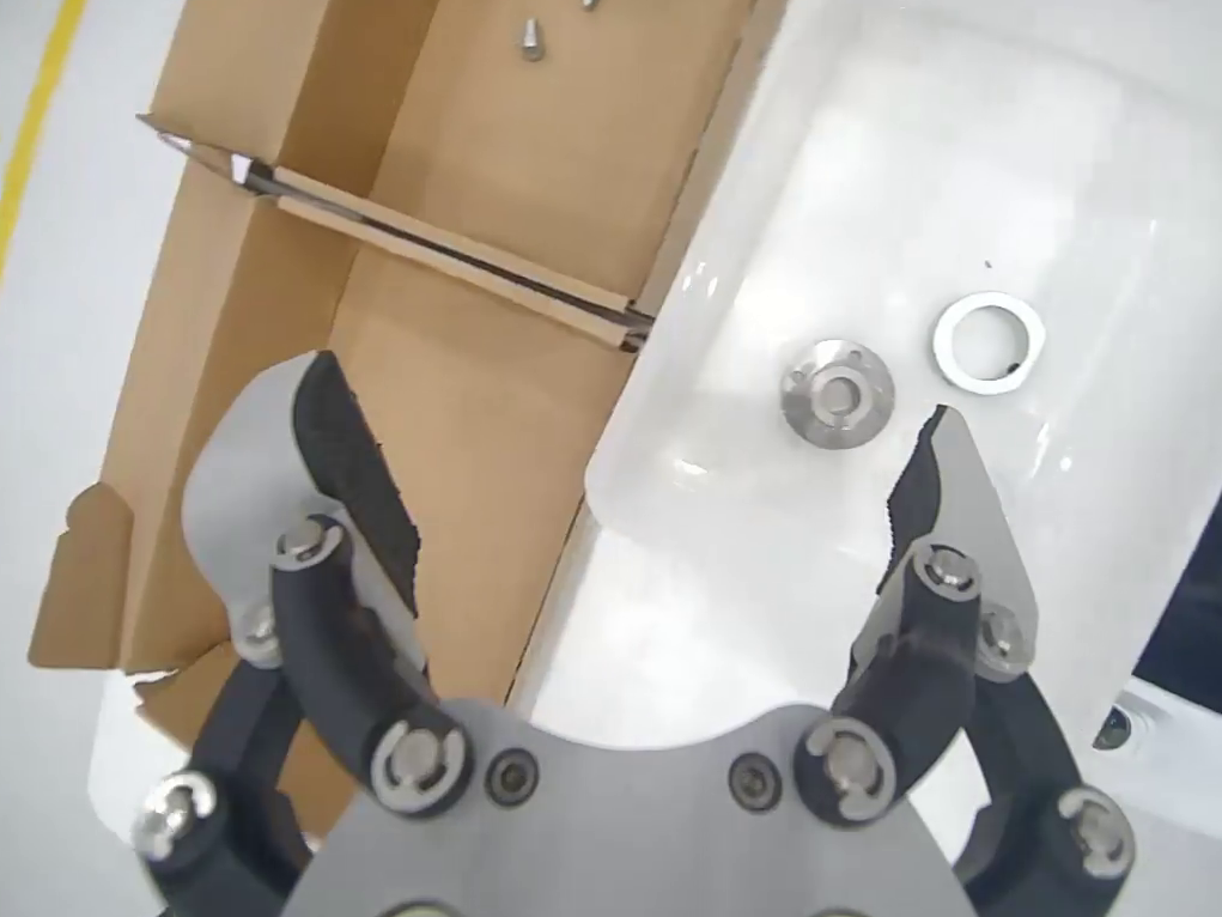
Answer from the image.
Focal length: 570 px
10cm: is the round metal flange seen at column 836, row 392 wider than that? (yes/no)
No
